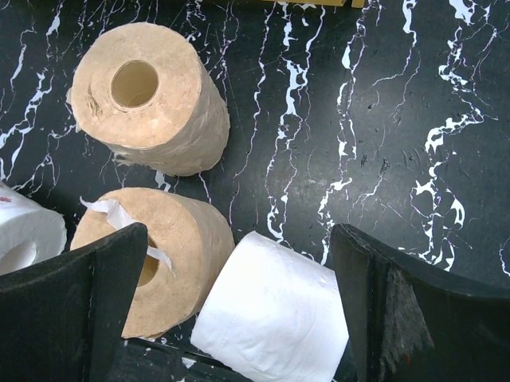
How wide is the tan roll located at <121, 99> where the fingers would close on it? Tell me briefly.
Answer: Maybe 105 millimetres.
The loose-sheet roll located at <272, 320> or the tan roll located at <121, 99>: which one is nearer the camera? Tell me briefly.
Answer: The loose-sheet roll is the nearer one.
